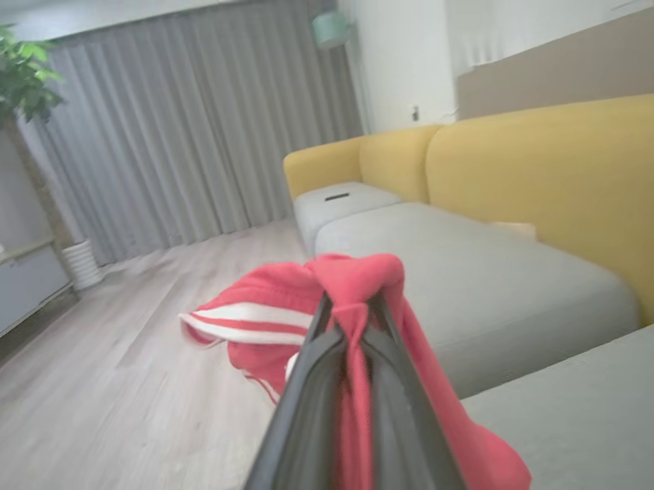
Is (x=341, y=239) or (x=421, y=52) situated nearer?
(x=341, y=239)

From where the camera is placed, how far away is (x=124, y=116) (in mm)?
3365

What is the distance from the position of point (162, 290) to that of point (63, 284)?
0.769 meters

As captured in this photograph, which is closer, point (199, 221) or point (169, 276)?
point (169, 276)

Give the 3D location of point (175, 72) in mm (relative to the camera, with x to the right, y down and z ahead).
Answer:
(-1457, -1667, 3329)

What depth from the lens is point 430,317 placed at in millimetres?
661

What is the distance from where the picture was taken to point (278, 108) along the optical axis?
3.561 m

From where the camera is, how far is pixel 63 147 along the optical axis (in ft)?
10.975

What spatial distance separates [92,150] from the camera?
3394mm

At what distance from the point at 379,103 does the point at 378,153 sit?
0.923m

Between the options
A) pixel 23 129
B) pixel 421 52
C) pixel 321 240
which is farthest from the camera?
pixel 23 129

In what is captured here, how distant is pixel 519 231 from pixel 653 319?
1.424 feet

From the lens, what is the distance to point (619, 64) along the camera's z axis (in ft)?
2.935

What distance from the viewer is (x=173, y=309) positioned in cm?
202.0

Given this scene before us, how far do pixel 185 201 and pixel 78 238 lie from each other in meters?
1.063

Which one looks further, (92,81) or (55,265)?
(92,81)

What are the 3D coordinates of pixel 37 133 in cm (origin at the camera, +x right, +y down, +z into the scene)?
(-274.4, -105.9, 326.6)

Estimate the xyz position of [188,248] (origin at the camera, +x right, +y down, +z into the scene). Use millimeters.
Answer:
(-1435, 34, 3551)

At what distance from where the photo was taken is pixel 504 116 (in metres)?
1.139

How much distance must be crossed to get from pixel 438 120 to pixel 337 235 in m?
1.159

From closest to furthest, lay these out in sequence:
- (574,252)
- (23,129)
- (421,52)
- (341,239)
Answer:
(574,252) < (341,239) < (421,52) < (23,129)

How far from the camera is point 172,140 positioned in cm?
348.2

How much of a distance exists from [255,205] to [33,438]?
112.61 inches
